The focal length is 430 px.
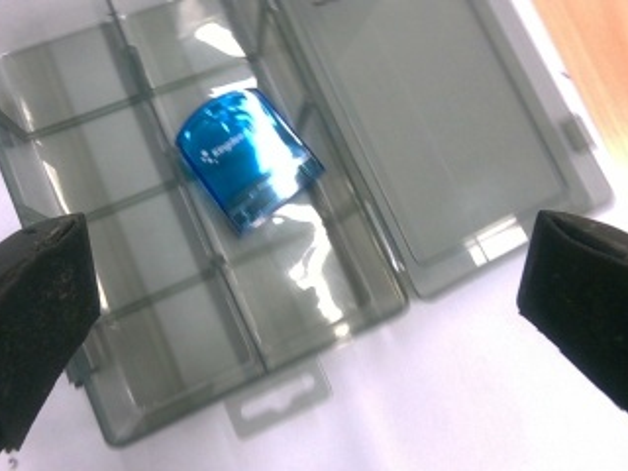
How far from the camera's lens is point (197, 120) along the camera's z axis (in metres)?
0.19

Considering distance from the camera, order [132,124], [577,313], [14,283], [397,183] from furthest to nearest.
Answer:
[397,183], [132,124], [577,313], [14,283]

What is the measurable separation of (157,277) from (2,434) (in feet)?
0.48

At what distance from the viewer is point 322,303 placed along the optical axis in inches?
8.32

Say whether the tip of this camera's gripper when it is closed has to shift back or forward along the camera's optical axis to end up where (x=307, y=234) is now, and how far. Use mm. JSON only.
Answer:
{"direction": "forward", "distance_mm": 103}

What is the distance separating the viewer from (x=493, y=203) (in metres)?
0.24

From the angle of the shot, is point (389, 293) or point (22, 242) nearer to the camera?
point (22, 242)

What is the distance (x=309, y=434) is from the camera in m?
0.20

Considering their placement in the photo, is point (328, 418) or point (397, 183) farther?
point (397, 183)

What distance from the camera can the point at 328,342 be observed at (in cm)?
21.1

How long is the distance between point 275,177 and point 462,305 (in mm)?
119

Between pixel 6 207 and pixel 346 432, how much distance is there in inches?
7.74

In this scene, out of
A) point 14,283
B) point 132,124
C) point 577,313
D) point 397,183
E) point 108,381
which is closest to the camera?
point 14,283

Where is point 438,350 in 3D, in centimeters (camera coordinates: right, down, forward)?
(6.3, 5.8, 22.3)

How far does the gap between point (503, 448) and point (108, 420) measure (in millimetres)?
191

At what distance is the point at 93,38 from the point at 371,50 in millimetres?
150

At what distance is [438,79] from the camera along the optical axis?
0.24 m

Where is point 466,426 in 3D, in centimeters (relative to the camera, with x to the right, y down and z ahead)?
(7.5, 9.5, 21.9)

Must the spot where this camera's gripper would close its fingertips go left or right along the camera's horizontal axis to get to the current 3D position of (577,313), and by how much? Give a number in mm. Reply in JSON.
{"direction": "right", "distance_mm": 47}

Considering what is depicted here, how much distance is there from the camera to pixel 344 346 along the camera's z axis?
0.21 m

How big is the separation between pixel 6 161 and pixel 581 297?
193 mm

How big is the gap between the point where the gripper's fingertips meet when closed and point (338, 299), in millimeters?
104

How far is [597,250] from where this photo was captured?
0.240 feet

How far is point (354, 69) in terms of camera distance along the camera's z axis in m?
0.24

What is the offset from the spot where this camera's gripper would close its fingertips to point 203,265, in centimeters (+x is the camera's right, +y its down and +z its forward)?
(-5.3, 0.6, 9.0)

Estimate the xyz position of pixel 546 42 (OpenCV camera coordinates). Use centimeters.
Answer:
(14.0, -11.7, 27.0)

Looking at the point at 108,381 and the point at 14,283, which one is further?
the point at 108,381
